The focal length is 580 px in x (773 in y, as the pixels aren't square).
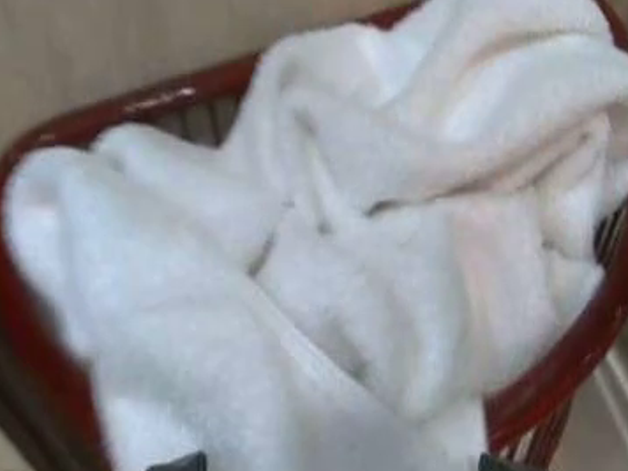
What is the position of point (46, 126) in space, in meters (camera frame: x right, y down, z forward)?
(-0.172, -0.053, 0.372)

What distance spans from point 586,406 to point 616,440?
3.7 cm

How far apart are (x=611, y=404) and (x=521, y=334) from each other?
327mm

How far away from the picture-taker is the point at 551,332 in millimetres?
285

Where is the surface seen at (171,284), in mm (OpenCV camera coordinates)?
(-65, 17, 263)

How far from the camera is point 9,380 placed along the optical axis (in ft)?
1.55

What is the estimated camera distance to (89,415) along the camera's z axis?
0.890ft

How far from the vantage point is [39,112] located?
37.1 cm

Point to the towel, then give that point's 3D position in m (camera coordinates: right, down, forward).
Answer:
[344,307], at (0.014, 0.025, 0.264)

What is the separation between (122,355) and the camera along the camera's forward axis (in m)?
0.26

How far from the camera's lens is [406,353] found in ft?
0.86

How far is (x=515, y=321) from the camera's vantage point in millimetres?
282

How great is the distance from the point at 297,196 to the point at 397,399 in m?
0.10

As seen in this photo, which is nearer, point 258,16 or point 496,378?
point 496,378

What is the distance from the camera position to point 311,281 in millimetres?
272

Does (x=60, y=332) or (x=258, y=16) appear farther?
(x=258, y=16)

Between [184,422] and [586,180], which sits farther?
[586,180]

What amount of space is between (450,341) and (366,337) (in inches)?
1.56

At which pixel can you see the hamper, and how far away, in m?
(625, 263), 0.293 m
